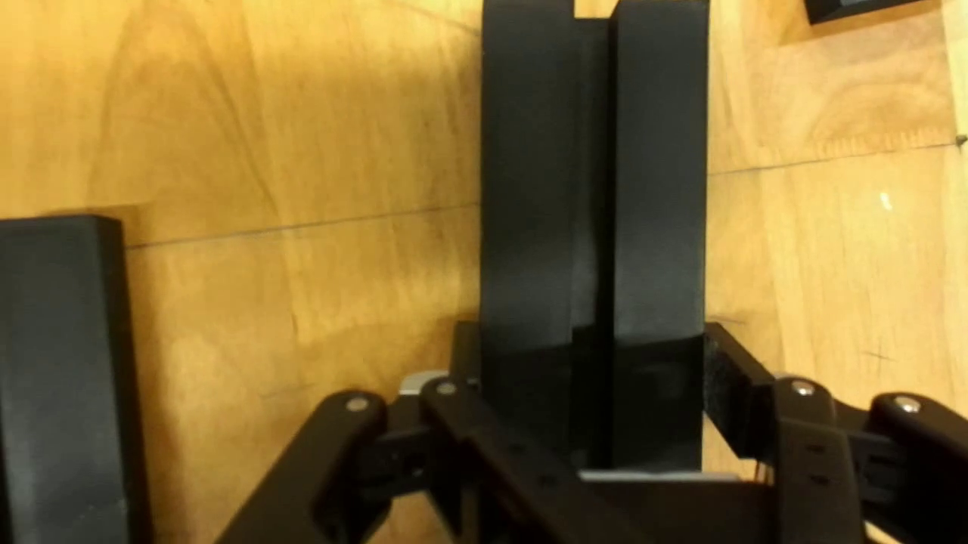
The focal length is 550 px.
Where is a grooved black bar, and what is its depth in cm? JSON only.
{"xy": [660, 27], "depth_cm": 15.2}
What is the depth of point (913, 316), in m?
0.191
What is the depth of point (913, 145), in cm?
19.0
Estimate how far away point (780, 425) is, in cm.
10.1
